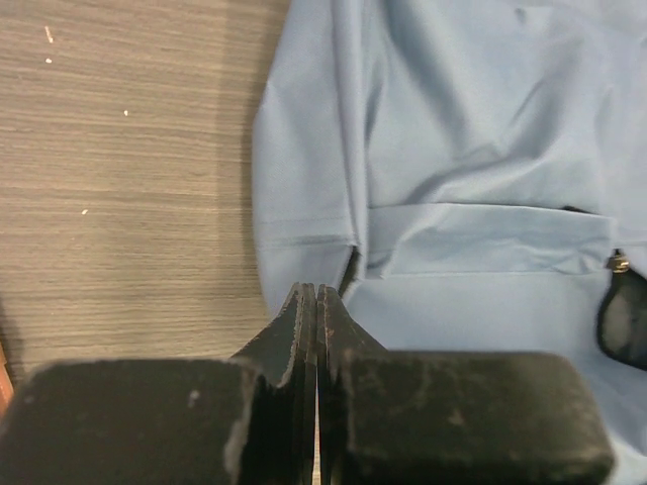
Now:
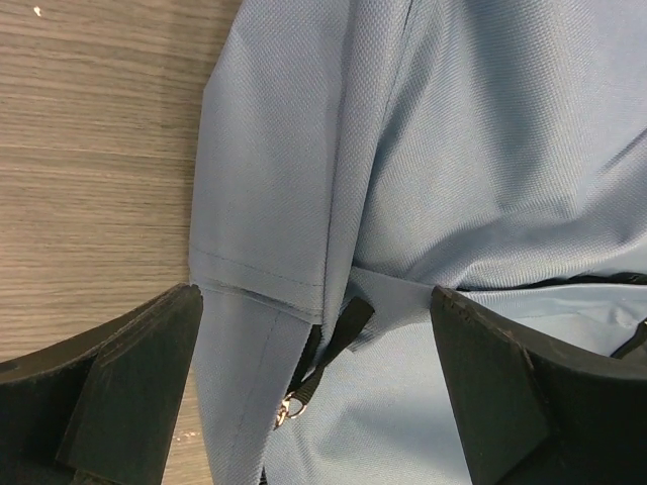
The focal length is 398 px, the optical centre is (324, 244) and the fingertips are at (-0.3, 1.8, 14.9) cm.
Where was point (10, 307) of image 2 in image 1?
[90, 298]
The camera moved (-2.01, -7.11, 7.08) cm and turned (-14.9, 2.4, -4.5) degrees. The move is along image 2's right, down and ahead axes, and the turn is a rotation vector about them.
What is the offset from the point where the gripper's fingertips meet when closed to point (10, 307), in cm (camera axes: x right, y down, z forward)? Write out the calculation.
Same point in image 1: (90, 298)
Lens distortion: small
With the camera's turn undone = (90, 298) rotated by (14.9, -2.4, 4.5) degrees = (66, 174)
Shift in y = 174 - 307 = -133 px
Pixels from centre = 174 - 244 = -70 px
Depth = (focal length · move down - pixels from centre · move ahead) / shift = (398 · (-7.11) - (-70) · 7.08) / (-133) = (-2829.78 - (-495.6)) / (-133) = -2334.18 / (-133) = 17.6 cm
Right of the camera ≈ -14.1 cm
Down from the camera ≈ 2.8 cm
From the fingertips = (right, down, depth) - fingertips = (-14.1, 2.8, 17.6) - (-0.3, 1.8, 14.9) = (-13.8, 1.0, 2.7) cm
Would the fingertips close on that exact spot? no
